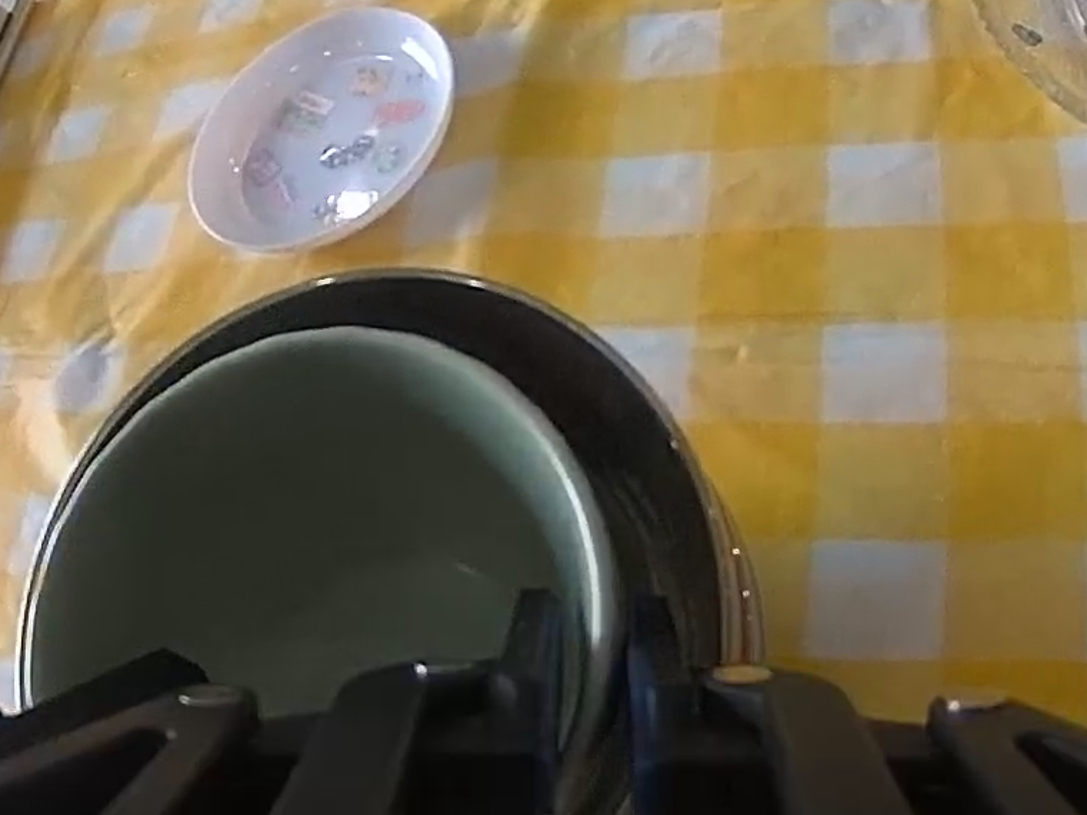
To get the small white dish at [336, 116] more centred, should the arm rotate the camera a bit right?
no
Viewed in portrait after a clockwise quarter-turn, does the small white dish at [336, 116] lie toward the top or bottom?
top
